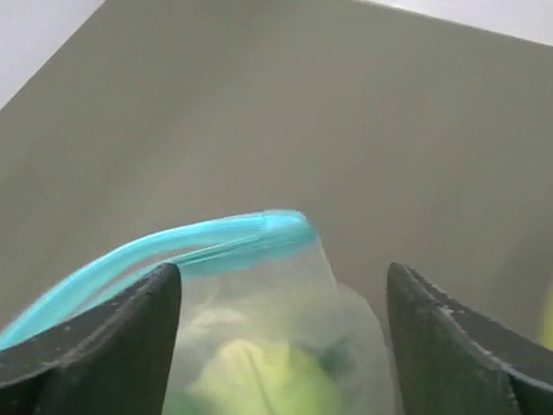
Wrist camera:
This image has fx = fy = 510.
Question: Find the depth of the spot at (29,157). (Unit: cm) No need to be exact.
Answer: 63cm.

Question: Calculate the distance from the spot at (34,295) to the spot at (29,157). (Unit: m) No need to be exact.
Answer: 0.20m.

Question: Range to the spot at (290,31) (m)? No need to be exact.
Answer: 0.58m.

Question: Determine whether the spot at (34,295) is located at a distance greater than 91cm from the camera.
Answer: No.

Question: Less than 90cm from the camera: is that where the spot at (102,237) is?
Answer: Yes.

